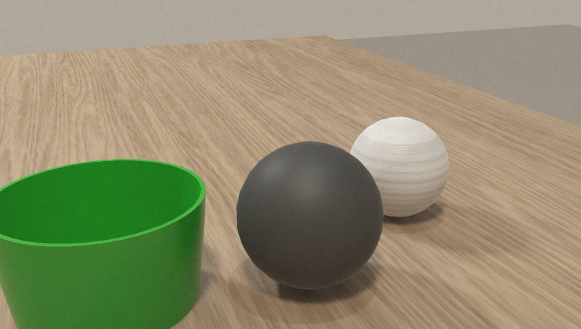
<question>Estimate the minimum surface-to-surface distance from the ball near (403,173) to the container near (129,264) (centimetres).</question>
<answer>Approximately 10 cm</answer>
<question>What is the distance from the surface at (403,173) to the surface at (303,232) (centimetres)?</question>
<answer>Approximately 10 cm</answer>
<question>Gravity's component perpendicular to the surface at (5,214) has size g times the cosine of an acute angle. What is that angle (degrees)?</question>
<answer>Approximately 84 deg</answer>
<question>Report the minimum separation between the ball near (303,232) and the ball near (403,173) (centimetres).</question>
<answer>Approximately 3 cm</answer>
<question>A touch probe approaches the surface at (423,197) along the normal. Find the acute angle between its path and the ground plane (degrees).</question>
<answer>Approximately 17 deg</answer>
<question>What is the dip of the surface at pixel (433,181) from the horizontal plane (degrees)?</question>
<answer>Approximately 90 deg</answer>
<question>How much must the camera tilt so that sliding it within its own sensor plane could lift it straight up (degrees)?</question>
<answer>Approximately 20 deg</answer>
